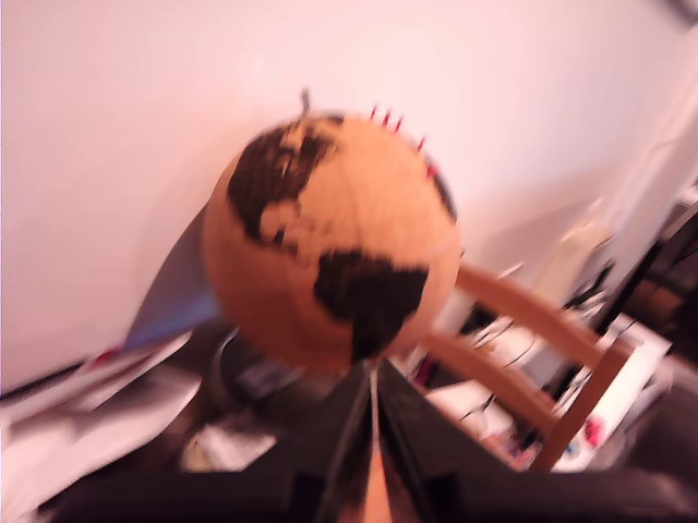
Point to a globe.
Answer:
(333, 245)

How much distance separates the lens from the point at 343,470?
3.42 inches

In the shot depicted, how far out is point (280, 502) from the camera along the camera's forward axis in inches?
2.11

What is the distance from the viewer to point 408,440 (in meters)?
0.088

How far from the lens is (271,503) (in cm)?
5.4

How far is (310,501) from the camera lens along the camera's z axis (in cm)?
6.6

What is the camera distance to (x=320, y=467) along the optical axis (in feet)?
0.260

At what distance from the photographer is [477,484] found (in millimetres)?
56

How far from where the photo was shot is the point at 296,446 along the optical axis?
0.087 m
